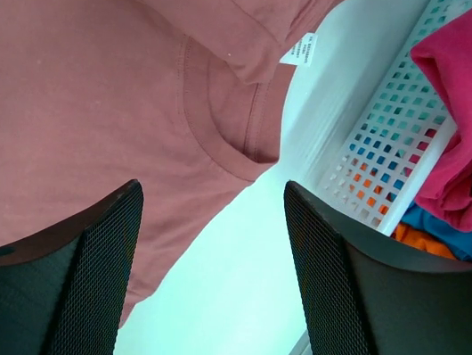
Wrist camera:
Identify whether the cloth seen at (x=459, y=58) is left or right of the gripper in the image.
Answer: My answer: right.
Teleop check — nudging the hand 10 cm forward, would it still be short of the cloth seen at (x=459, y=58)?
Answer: nope
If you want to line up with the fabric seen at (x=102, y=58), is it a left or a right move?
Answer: Going by the photo, left.
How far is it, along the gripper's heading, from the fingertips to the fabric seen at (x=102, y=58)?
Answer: 0.103 m from the fingertips.
